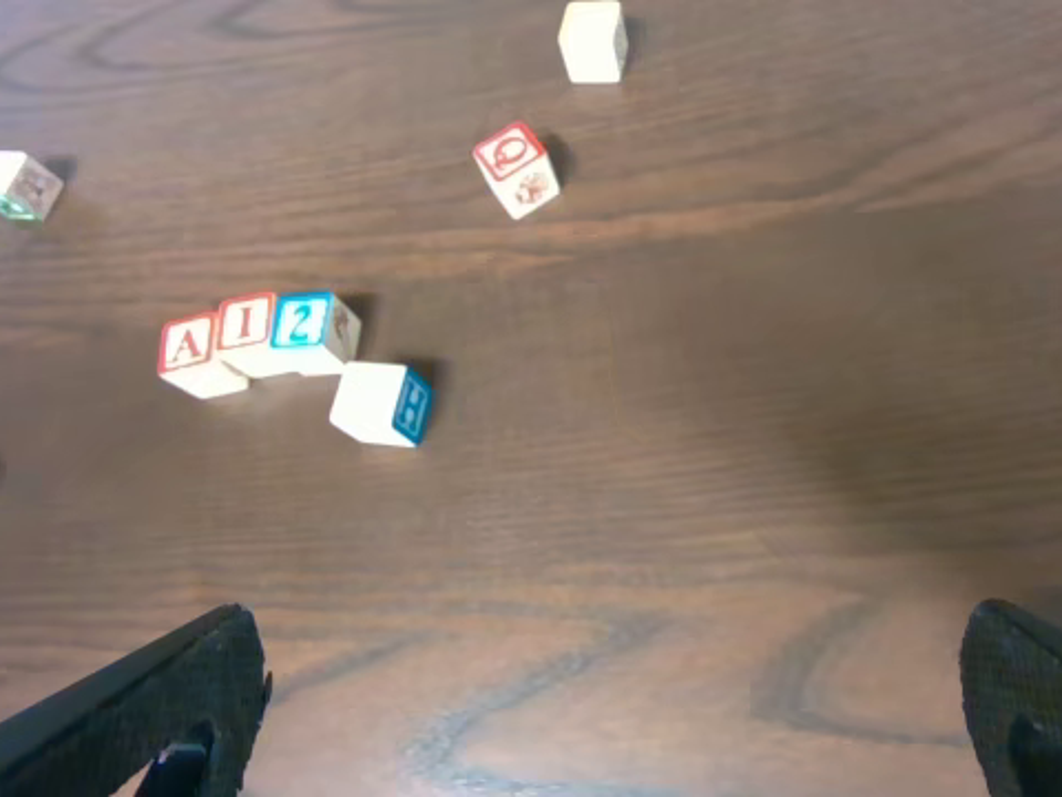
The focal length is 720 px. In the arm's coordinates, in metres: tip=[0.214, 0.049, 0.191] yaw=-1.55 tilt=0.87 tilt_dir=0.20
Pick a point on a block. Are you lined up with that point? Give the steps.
Block: at (379, 410)
Where the gripper would land if lowered straight down: (709, 700)
Offset right in the image ≈ -0.136 m
Offset up in the image ≈ 0.117 m
Image right, in the arm's axes = (cos(yaw), sin(yaw)) = (cos(-1.55), sin(-1.55)) = (0.021, -1.000)
Image up, in the arm's axes = (-sin(yaw), cos(yaw)) = (1.000, 0.021)
Move = offset right × image right + offset up × image up = -0.136 × (0.021, -1.000) + 0.117 × (1.000, 0.021) = (0.114, 0.138) m
New position = tip + move = (0.214, 0.049) + (0.114, 0.138) = (0.328, 0.187) m
Distance to move = √(0.114² + 0.138²) = 0.179 m
Lined up (within 0.02 m)? 0.179 ≥ 0.02, so no
